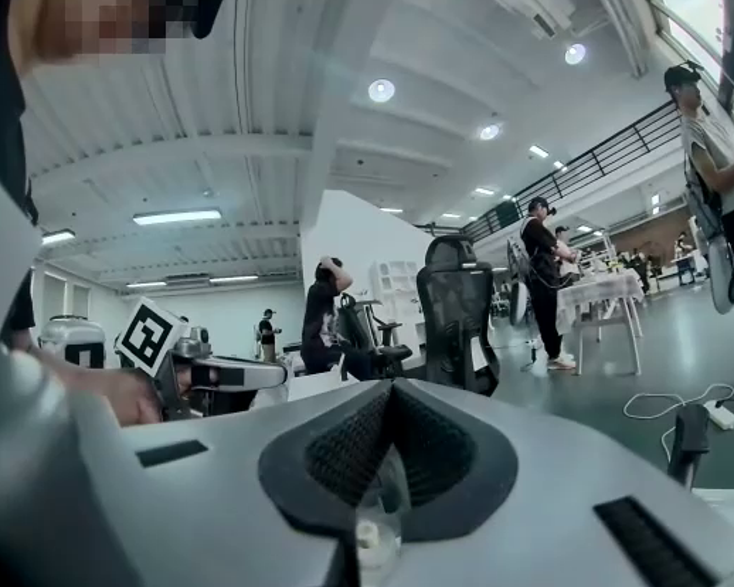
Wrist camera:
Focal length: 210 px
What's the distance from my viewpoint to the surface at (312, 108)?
1.42 metres.
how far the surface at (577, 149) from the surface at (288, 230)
6.53 metres.
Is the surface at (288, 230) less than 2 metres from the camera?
No.
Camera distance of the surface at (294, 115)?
1.47 metres.
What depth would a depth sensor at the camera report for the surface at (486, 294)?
1.05 metres.
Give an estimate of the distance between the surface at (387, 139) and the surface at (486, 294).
6.02 metres.
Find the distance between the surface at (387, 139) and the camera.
5.17 metres.
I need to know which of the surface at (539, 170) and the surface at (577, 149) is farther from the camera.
The surface at (539, 170).
